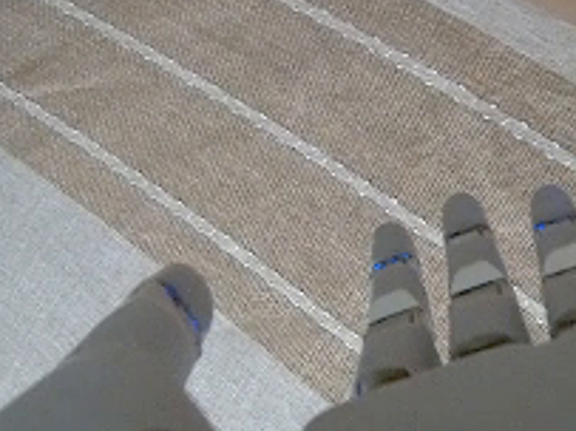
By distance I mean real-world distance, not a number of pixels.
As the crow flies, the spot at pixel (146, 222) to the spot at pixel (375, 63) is 27 cm.
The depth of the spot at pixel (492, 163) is 50 cm.
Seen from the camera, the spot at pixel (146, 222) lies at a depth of 64 cm.
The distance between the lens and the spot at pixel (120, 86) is 68 cm.
